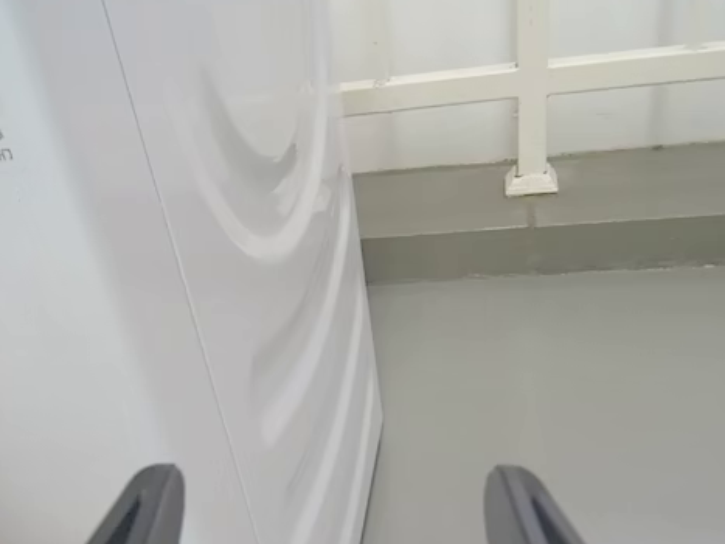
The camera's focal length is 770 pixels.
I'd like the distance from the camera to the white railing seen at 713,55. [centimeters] 118.9 cm.
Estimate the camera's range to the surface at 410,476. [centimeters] 80.2 cm.
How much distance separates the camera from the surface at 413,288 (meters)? 1.206 m.
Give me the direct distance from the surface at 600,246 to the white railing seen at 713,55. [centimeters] 31.2 cm.
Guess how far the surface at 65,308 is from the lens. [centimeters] 28.4 cm.
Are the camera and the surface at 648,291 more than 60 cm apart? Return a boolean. True
